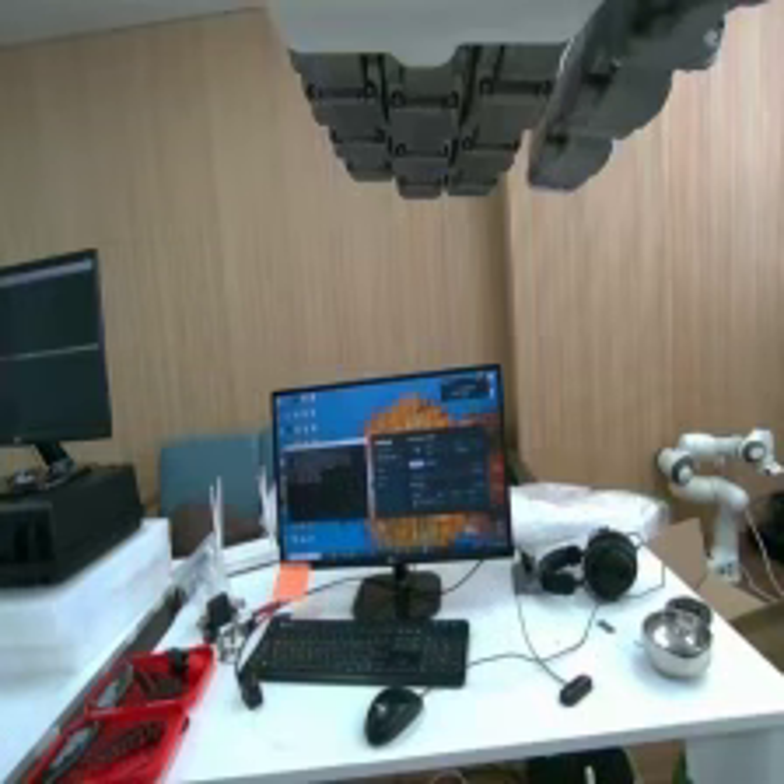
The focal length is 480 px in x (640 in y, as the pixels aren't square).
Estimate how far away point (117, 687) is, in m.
0.926
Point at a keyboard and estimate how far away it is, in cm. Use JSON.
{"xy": [358, 649], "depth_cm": 95.7}
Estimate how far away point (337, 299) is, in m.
2.777
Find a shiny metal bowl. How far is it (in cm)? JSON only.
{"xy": [677, 645], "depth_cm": 80.8}
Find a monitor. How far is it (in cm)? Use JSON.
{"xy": [393, 474], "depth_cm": 110.0}
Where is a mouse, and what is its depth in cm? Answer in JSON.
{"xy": [393, 715], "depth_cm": 76.8}
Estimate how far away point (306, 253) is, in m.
2.754
